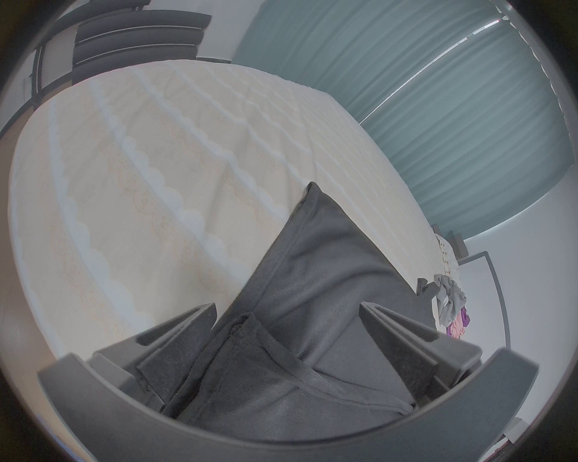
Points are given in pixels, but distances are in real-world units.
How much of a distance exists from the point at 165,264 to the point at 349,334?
191 millimetres

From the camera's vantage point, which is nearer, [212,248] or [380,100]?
[212,248]

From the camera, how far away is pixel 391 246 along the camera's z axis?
0.320 metres

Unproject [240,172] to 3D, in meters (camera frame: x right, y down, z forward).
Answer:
(-0.052, -0.065, 0.163)

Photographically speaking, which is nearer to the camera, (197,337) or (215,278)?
(197,337)

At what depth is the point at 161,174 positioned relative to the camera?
0.366 ft

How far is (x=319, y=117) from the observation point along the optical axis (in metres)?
0.431

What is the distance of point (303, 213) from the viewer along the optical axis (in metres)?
0.182

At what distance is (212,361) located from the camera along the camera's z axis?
0.074 m

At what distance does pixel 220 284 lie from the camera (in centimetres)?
11.0

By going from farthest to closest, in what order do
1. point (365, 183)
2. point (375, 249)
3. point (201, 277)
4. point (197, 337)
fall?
point (365, 183)
point (375, 249)
point (201, 277)
point (197, 337)

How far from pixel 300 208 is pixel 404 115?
1555 millimetres

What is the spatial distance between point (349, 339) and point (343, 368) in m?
0.033

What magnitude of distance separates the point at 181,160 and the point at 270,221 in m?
0.110

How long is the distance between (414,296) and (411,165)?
4.667 ft

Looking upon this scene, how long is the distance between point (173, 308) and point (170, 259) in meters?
0.035

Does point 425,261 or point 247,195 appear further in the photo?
point 425,261

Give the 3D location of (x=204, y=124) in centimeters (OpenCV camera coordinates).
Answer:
(-10.8, -13.8, 16.2)

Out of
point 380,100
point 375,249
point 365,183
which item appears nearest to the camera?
point 375,249

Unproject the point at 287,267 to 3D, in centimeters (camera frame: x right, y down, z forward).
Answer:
(-0.1, 3.4, 14.3)

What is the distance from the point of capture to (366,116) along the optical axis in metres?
1.104

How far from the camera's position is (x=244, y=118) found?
211mm

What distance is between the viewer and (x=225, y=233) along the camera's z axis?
0.419ft
